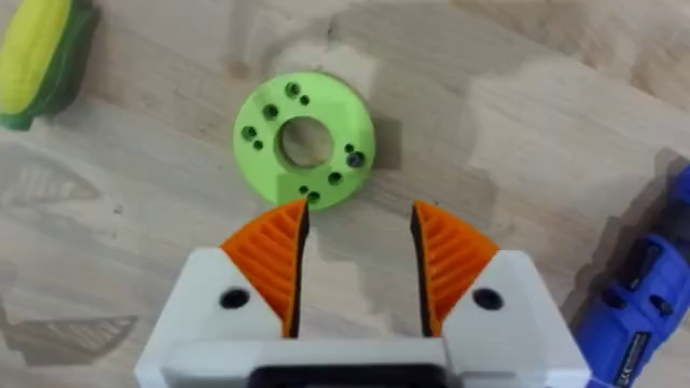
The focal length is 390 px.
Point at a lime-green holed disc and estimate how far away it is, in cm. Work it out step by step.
Position in the image: (300, 95)
Endpoints: (233, 141), (374, 141)
Size in pixels = 374 − 233 = 141 px
Actual size ≈ 8.8 cm
Depth = focal length × actual size ÷ size in pixels = 390 × 8.8 ÷ 141 = 24.3 cm
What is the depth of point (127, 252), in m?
0.294
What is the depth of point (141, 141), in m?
0.267
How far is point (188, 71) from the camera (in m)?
0.252
